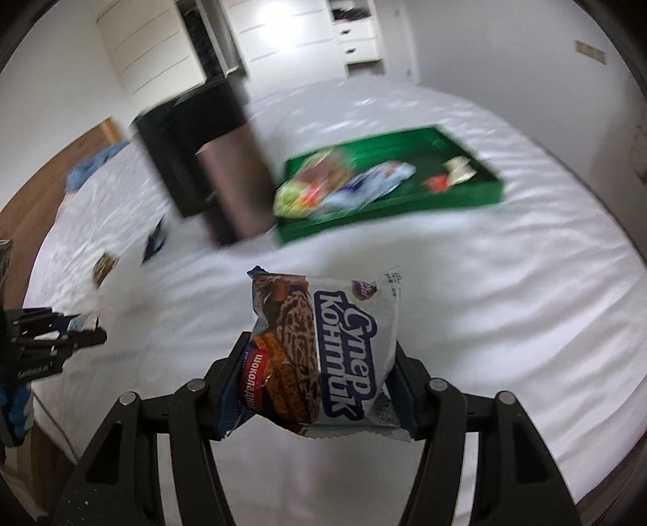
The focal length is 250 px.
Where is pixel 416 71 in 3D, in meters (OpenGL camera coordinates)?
(1.411, 2.834, -2.453)

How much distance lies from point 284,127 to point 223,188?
1.396 feet

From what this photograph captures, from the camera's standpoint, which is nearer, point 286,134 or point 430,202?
point 430,202

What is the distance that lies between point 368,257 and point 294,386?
0.18 m

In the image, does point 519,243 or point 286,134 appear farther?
point 286,134

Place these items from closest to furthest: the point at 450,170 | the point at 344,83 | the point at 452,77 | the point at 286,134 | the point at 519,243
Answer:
the point at 519,243 → the point at 450,170 → the point at 286,134 → the point at 344,83 → the point at 452,77

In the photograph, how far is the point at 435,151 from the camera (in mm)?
364

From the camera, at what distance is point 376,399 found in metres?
0.08

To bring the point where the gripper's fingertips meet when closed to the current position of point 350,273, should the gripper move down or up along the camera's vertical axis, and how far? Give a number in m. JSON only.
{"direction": "up", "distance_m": 0.035}

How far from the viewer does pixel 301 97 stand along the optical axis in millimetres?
881

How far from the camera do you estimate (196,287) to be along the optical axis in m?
0.29

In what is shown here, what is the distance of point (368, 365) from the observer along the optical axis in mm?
82

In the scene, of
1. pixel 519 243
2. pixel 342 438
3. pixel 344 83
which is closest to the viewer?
pixel 342 438

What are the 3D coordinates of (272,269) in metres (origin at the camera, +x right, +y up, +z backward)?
(-0.048, 0.003, -0.269)

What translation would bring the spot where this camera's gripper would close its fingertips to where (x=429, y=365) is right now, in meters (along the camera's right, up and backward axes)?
(0.081, -0.032, -0.031)

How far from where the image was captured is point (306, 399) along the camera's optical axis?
0.256 feet

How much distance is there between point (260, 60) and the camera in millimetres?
1415

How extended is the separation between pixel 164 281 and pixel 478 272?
0.40 meters

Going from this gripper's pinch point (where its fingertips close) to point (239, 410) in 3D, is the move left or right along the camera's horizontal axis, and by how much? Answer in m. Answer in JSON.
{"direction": "left", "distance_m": 0.030}

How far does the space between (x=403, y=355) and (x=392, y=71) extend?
3831mm

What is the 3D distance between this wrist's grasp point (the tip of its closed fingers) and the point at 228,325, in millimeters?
142

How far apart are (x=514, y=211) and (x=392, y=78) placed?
3.601 feet

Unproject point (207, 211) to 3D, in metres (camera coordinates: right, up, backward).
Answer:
(-0.140, 0.077, -0.291)

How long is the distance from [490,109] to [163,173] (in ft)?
8.54

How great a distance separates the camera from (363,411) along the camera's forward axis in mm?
75

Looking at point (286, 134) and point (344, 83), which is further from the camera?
point (344, 83)

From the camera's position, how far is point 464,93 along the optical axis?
5.785 ft
